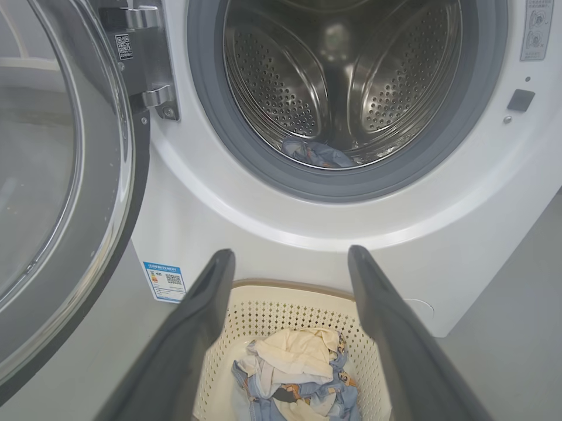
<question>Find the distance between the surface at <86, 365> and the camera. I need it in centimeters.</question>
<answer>Close to 48.6 centimeters.</answer>
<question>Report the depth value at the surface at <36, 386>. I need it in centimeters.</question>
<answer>Estimated at 45.4 centimeters.</answer>
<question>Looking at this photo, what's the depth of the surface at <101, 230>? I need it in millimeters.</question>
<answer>Maybe 217 millimeters.</answer>
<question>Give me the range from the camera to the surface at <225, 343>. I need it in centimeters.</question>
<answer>49.1 centimeters, roughly.</answer>
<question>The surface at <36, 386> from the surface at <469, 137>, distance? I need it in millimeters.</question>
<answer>Around 704 millimeters, point to point.</answer>
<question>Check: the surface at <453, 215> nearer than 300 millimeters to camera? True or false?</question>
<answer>false</answer>
